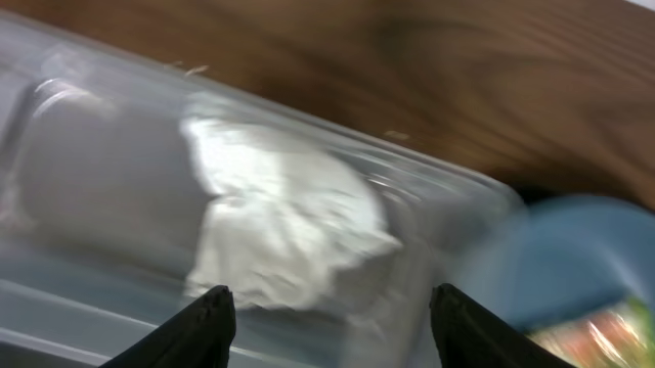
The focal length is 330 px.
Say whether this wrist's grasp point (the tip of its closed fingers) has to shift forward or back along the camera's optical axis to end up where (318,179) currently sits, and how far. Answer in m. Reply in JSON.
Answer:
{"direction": "forward", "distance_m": 0.150}

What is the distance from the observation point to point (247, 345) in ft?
0.826

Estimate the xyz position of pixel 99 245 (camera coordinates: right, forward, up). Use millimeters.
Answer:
(-172, 247, -46)

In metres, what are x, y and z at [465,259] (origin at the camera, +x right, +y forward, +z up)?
(0.109, 0.267, -0.060)

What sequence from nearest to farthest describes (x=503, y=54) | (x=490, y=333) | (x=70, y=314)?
(x=490, y=333) → (x=70, y=314) → (x=503, y=54)

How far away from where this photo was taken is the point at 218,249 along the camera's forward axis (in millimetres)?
242

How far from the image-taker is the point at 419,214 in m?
0.265

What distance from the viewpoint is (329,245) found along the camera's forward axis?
9.70 inches

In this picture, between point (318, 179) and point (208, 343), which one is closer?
point (208, 343)

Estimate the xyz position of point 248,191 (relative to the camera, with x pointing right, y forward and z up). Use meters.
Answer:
(-0.059, 0.241, -0.005)

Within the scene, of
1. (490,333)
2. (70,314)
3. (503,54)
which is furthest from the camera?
(503,54)

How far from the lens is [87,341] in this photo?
24.5 centimetres

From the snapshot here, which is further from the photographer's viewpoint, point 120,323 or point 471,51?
point 471,51

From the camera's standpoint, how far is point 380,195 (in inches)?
10.38

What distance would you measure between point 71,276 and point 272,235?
0.507 ft

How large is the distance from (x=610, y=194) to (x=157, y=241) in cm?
37.0

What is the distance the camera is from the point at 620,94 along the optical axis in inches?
11.06

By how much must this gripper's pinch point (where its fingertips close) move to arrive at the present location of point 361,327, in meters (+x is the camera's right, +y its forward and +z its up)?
(0.026, 0.163, -0.078)

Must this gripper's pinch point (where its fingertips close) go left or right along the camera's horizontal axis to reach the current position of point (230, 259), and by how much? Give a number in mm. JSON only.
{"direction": "left", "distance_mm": 71}

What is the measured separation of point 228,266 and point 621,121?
34.4cm

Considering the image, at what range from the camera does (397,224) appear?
10.36 inches

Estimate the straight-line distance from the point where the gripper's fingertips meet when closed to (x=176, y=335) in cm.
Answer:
4.2

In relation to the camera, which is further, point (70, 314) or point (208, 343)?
point (70, 314)

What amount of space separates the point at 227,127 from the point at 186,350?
20.5cm

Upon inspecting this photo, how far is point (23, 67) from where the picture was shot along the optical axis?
0.236 metres

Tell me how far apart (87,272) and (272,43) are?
224 mm

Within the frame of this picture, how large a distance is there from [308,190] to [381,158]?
6.5cm
